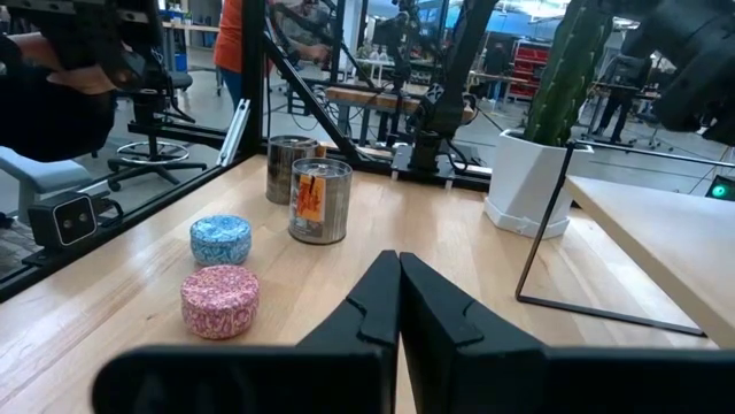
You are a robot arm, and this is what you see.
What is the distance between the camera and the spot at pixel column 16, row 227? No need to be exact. 0.39 m
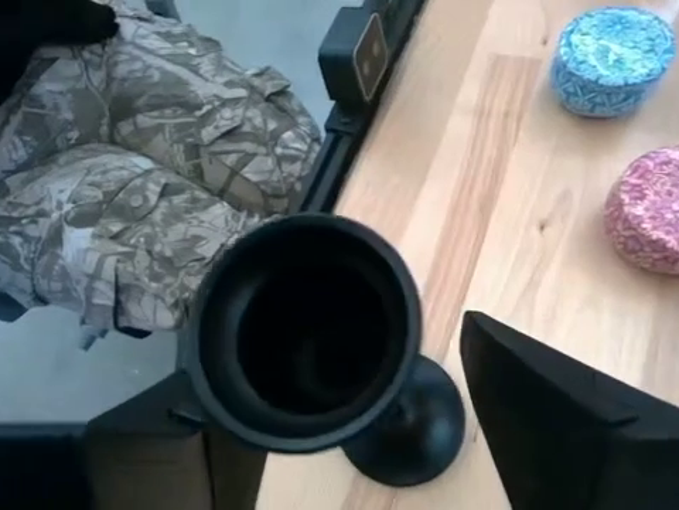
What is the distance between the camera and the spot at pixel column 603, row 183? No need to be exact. 0.27 m
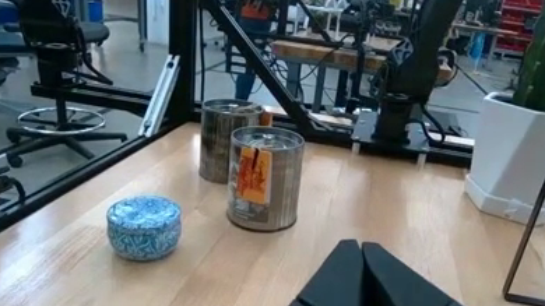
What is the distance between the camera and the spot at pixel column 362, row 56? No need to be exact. 1.97 m
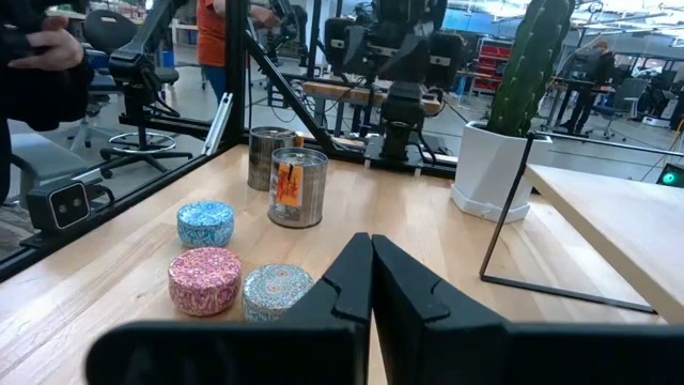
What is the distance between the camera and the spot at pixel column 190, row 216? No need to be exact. 0.39 m
